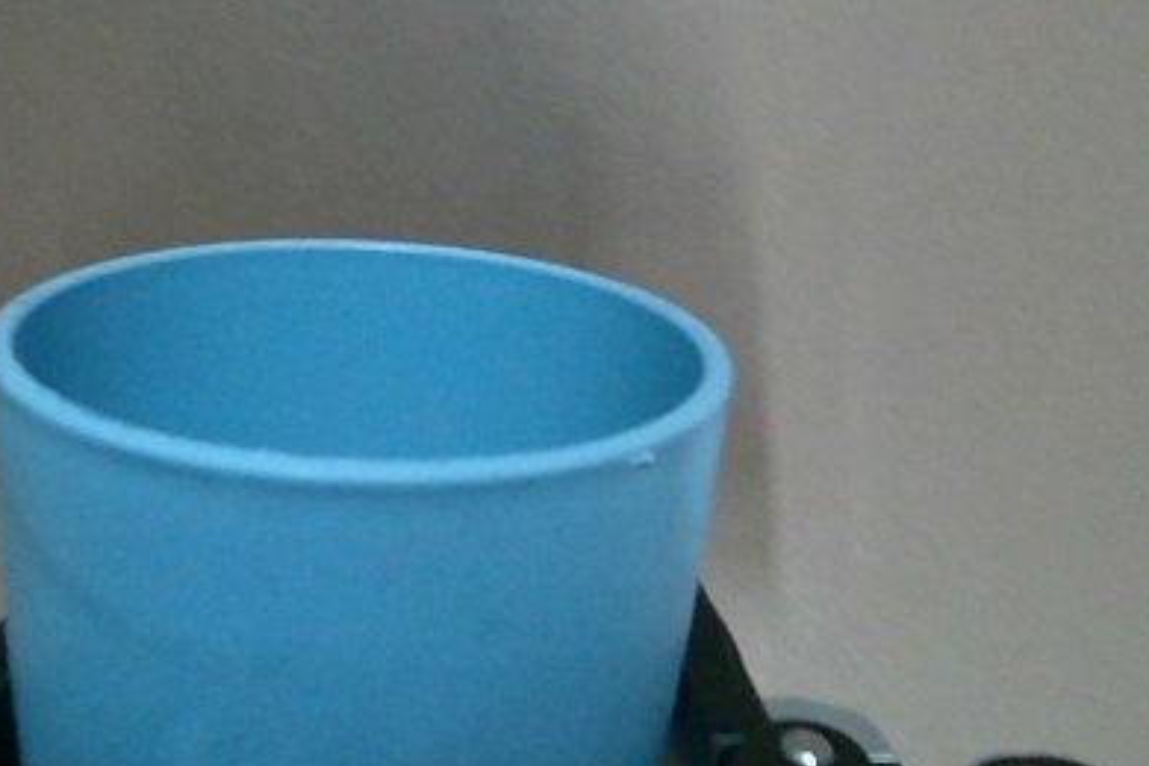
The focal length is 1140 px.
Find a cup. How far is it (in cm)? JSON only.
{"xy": [357, 505], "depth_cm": 9.2}
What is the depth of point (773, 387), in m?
0.183
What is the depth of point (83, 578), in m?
0.100
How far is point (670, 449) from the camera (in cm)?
11.6
